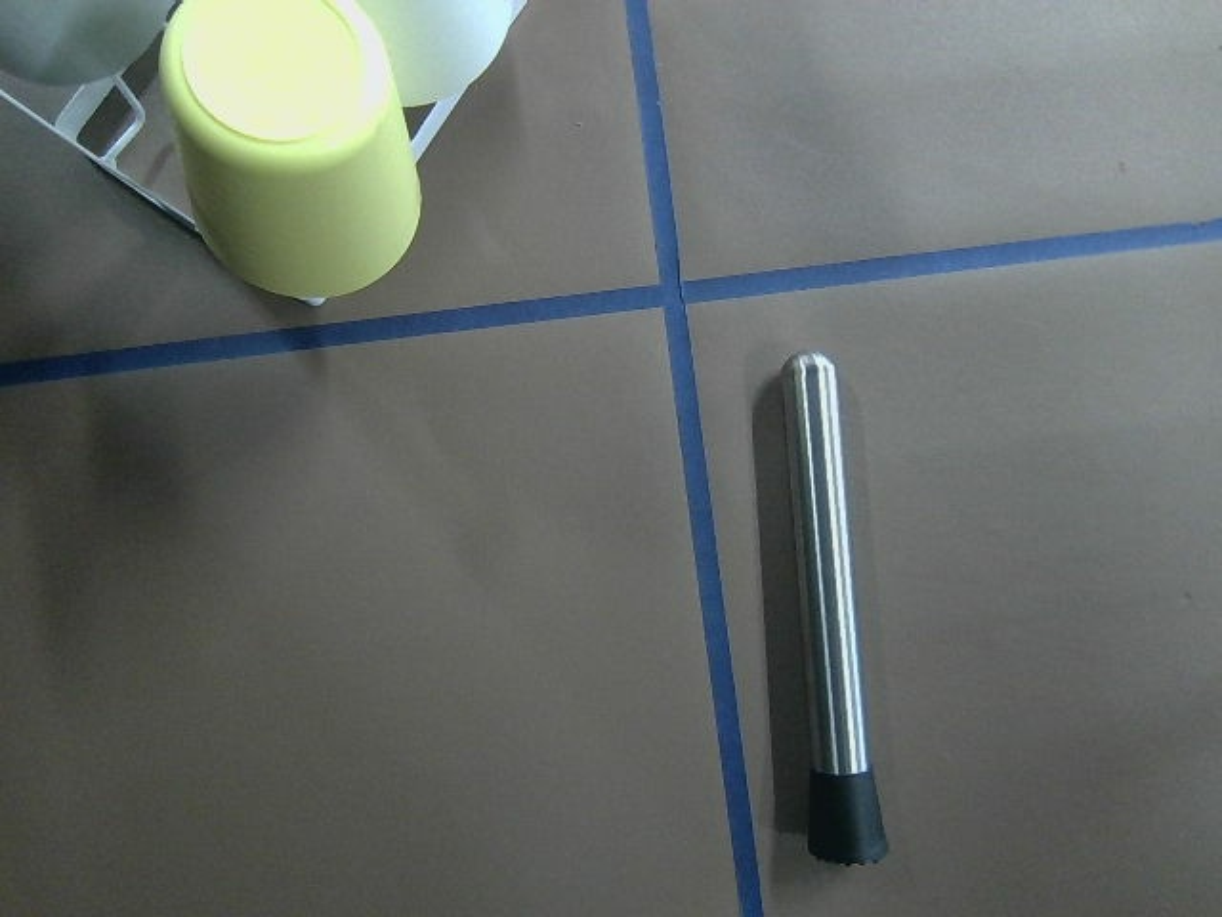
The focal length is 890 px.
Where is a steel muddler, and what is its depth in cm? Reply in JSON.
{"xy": [823, 633], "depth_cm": 36.5}
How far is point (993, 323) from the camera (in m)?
0.386
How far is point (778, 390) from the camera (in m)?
0.383
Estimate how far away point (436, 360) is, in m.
0.380
